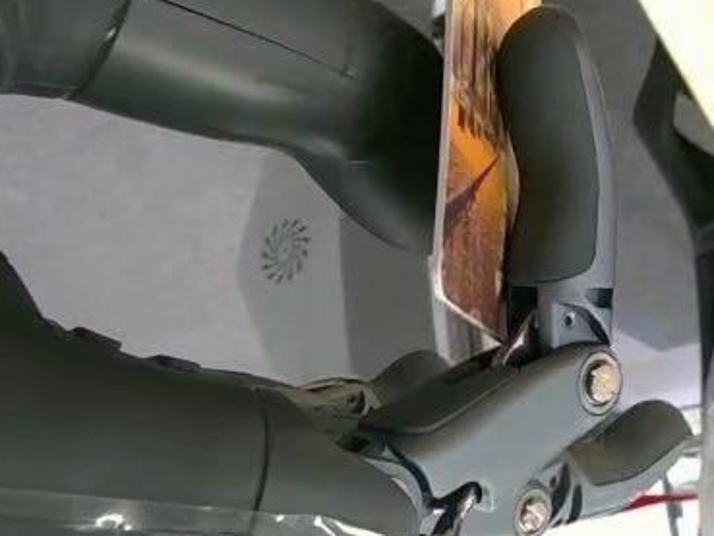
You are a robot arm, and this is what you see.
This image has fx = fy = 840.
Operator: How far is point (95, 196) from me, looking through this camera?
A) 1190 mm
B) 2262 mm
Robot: B
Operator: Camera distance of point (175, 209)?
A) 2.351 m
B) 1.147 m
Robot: A
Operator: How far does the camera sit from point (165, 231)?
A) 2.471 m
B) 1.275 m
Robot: A
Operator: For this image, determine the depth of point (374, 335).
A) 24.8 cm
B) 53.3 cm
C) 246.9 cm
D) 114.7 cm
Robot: D
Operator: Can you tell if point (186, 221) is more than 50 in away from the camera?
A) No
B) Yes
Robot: B
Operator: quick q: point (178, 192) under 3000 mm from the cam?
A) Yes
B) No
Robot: A
